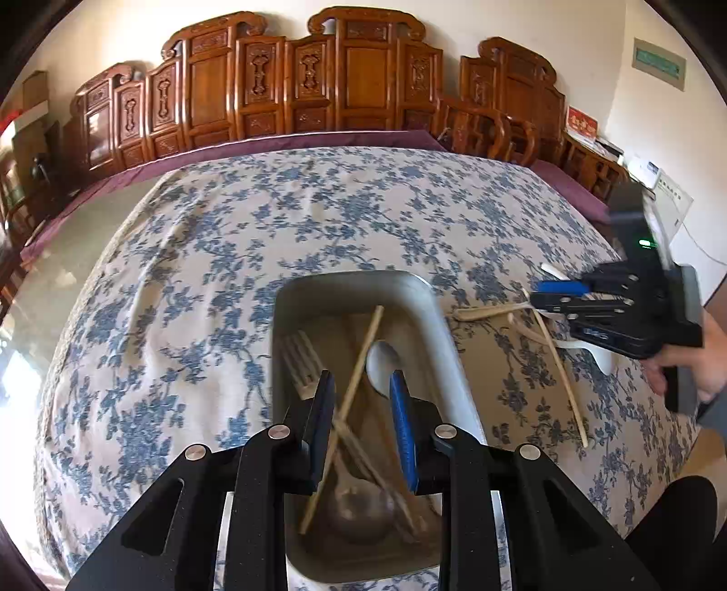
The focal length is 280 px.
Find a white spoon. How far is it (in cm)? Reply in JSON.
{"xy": [380, 359], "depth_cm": 21.0}
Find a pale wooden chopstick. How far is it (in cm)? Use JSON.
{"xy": [355, 378], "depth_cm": 20.4}
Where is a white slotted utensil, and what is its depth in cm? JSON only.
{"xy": [300, 359], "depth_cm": 20.5}
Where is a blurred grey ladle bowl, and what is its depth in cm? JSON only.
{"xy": [359, 509], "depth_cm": 15.4}
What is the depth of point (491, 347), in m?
0.247
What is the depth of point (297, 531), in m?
0.138
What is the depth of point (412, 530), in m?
0.146
